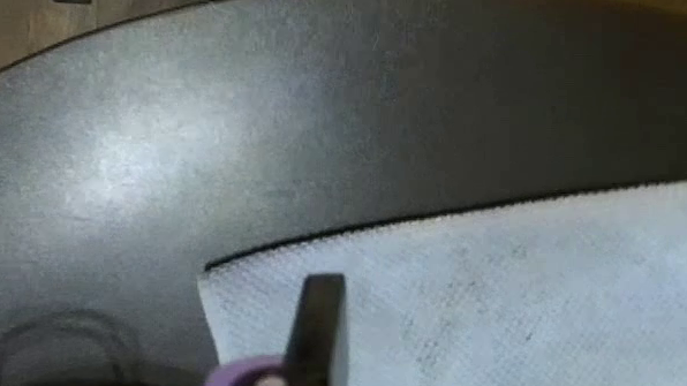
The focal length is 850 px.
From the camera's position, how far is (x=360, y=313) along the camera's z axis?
479mm

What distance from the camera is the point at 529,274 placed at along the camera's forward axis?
0.48 meters

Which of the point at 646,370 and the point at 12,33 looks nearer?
the point at 646,370

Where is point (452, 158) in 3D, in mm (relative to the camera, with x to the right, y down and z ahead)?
(62, -19, 474)

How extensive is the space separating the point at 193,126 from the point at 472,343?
200mm

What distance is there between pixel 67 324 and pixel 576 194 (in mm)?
302

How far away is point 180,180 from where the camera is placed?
479 millimetres

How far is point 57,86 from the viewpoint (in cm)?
46.9

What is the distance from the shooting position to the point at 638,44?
45.9cm

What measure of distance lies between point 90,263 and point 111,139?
72 mm

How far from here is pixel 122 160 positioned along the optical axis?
0.48 m

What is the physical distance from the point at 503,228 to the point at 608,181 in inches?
2.66

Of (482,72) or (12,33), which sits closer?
(482,72)

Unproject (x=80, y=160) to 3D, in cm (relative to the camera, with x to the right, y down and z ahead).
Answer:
(-14.2, -1.7, 47.7)

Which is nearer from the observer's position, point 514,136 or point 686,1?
point 514,136

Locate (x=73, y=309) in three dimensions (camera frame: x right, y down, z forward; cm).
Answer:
(-15.3, 6.7, 49.6)

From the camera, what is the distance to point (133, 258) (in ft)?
1.60

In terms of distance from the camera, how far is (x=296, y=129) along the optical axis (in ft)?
1.55

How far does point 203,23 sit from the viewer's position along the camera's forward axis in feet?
1.51

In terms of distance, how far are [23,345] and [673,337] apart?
380 mm

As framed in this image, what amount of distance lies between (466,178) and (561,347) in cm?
11.7
